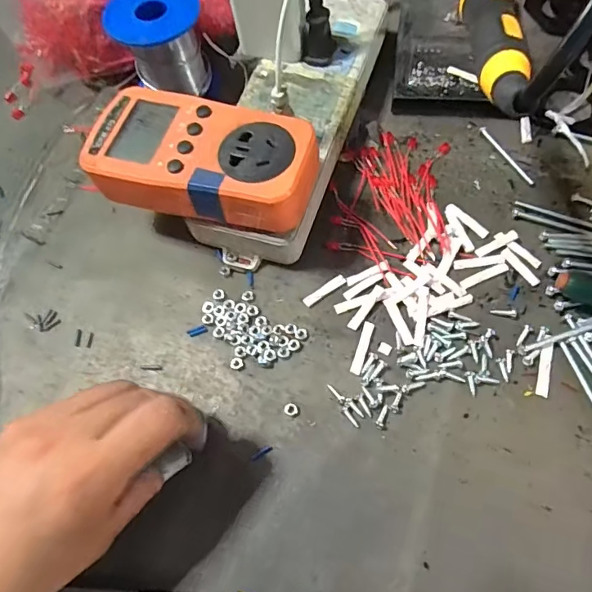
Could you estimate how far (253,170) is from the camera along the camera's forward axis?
0.254 m

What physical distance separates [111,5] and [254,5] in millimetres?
101

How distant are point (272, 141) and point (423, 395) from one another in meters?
0.163

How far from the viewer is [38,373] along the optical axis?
0.286 m

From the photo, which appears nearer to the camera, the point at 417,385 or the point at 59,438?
the point at 59,438

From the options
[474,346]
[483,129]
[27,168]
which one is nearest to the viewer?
[474,346]

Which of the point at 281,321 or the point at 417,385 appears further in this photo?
the point at 281,321

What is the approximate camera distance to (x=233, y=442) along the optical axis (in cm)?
25.6

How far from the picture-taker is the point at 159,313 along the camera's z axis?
0.294 meters

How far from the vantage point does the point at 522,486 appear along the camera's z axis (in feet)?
0.752

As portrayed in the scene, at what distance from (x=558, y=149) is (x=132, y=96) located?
283 mm

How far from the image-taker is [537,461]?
233mm

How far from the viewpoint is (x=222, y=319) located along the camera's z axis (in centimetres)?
28.7

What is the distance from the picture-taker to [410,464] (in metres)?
0.239

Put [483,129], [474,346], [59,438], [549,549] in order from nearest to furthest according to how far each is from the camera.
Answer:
[59,438]
[549,549]
[474,346]
[483,129]

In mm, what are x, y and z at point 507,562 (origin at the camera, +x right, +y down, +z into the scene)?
(102, 129, 215)

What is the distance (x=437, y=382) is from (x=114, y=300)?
0.205m

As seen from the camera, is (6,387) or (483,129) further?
(483,129)

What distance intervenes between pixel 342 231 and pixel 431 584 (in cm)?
20.4

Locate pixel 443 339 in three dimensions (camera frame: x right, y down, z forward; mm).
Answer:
(86, 25, 265)

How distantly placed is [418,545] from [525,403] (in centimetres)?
9.5

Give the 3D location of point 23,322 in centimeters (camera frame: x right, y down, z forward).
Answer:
(-17.1, 1.7, 30.5)

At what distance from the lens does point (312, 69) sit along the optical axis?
0.332 m
